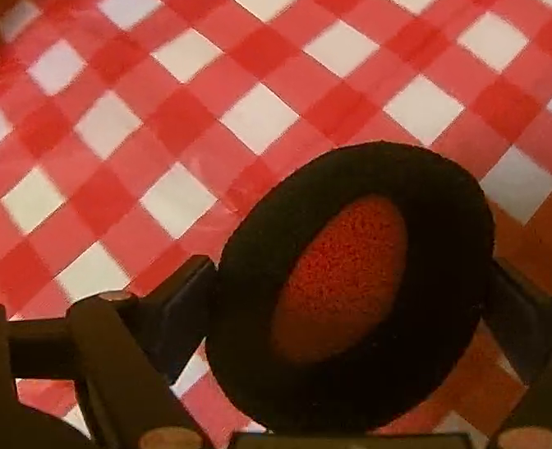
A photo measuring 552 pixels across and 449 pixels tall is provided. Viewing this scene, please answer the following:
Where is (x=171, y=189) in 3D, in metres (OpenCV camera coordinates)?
(-0.047, -0.015, 0.275)

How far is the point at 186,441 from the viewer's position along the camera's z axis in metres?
0.068

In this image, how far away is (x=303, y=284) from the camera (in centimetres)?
15.1

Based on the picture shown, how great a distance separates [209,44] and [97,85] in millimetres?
62

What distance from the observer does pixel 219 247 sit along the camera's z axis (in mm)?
263

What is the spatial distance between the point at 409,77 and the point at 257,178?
0.085 m

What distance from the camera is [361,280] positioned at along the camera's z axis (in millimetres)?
151

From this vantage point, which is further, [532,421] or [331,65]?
[331,65]

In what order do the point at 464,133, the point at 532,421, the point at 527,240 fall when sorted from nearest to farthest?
1. the point at 532,421
2. the point at 527,240
3. the point at 464,133

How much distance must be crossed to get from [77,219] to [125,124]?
2.05 inches

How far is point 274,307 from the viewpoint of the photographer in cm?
15.0

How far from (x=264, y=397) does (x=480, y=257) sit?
0.064 m

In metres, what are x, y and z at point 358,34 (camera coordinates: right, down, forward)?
(0.040, -0.092, 0.287)

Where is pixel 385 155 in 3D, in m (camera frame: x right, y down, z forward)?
(0.028, -0.018, 0.157)

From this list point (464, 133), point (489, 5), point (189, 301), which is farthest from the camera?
point (489, 5)

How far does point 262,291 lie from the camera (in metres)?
0.150

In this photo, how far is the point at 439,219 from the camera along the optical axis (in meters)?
0.152

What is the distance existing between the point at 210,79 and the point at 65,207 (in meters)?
0.094

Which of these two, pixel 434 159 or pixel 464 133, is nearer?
pixel 434 159

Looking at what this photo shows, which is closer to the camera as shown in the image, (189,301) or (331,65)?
(189,301)

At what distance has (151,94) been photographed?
0.962 feet

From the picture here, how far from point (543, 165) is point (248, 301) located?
0.542 ft

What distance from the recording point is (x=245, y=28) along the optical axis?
0.298m
